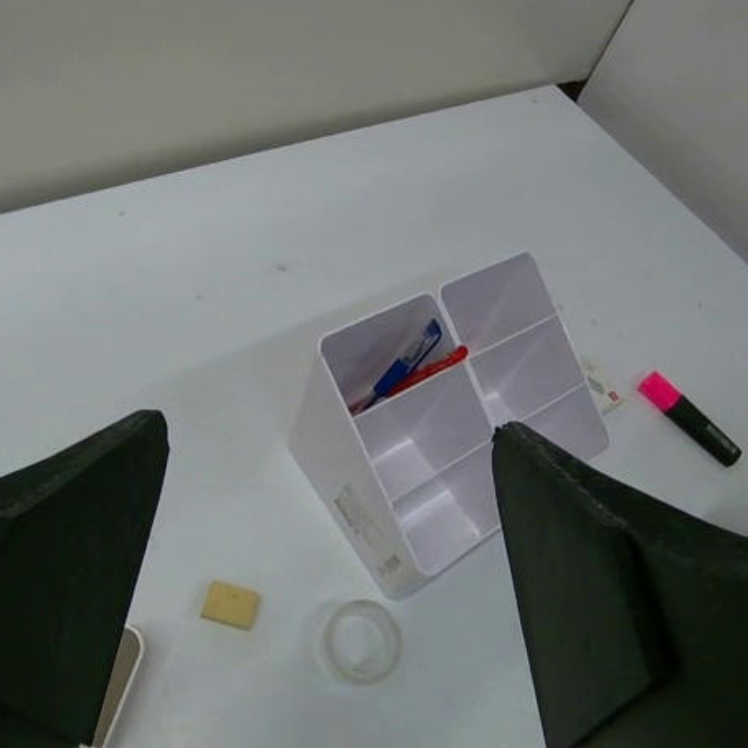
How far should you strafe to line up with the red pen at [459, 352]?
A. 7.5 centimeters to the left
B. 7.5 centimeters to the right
B.
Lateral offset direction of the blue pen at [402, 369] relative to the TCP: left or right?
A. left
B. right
B.
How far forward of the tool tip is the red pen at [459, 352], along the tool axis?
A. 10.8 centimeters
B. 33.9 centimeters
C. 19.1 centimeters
C.
